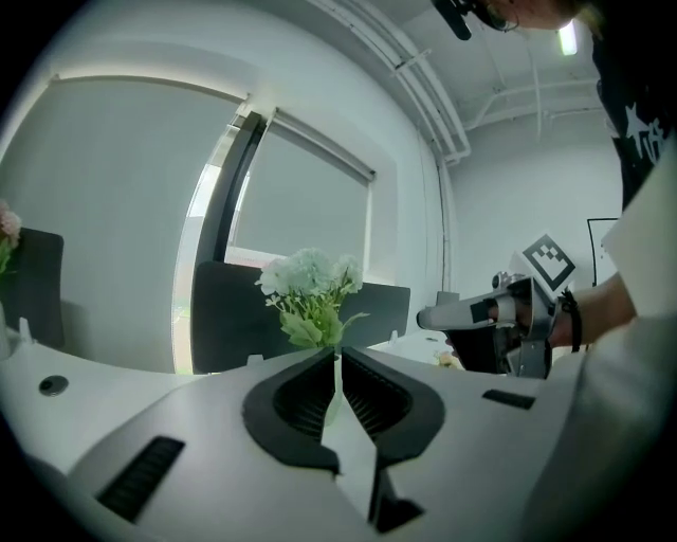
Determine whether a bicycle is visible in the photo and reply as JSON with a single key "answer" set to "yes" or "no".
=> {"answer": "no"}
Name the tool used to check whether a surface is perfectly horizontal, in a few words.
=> a spirit level
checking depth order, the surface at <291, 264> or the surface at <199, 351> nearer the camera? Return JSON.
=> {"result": "surface at <291, 264>"}
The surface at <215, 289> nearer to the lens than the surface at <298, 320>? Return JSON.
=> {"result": false}
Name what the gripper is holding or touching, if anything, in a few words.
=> a bunch of white flowers
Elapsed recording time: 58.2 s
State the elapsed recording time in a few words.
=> 58.2 s
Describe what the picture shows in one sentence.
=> A wide-angle view across a gripper shows white flowers with green leaves at its jaws, in a pale room with covered windows, dark panels and a person at the right with a gripping device.
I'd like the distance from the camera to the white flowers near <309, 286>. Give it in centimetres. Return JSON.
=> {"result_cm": 20.4}
